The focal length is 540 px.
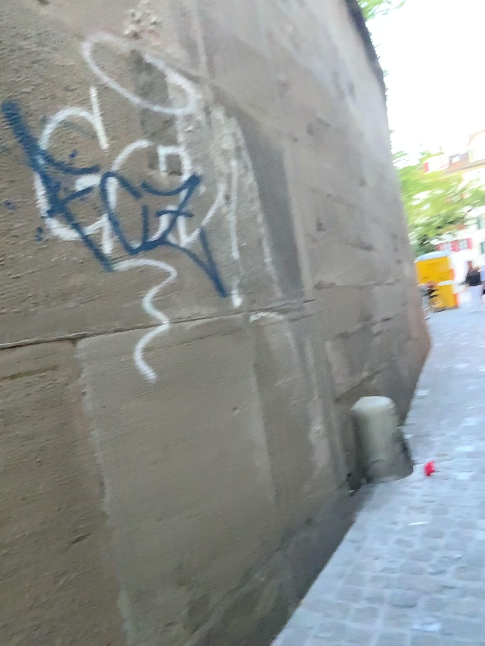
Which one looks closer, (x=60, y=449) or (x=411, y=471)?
(x=60, y=449)

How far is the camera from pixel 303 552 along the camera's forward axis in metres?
2.25

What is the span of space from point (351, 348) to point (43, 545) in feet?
8.53

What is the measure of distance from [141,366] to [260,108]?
153 cm

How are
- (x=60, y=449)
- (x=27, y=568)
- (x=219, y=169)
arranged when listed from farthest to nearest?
(x=219, y=169)
(x=60, y=449)
(x=27, y=568)

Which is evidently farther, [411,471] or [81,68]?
[411,471]

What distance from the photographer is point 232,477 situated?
189cm

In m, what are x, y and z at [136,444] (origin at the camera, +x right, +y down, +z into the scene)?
(-0.29, 0.36, 1.51)

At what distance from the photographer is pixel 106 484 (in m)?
1.38

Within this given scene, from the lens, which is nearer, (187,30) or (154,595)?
(154,595)

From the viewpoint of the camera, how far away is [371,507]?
2785 millimetres

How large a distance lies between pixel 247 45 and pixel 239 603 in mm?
2254

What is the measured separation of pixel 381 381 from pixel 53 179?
289cm

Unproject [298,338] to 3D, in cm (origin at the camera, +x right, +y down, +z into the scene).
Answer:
(26, 10, 252)

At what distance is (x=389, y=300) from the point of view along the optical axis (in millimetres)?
4117

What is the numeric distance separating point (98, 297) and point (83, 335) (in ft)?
0.40

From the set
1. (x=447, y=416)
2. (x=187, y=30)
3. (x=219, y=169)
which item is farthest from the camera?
(x=447, y=416)

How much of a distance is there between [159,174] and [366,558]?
1791mm

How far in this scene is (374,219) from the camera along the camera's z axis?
4.15m

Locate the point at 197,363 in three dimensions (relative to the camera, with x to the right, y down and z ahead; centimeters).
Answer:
(-15, 16, 180)

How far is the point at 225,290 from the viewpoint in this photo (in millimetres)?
1992

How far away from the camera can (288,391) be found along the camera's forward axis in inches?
90.4

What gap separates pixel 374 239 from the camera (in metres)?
4.02
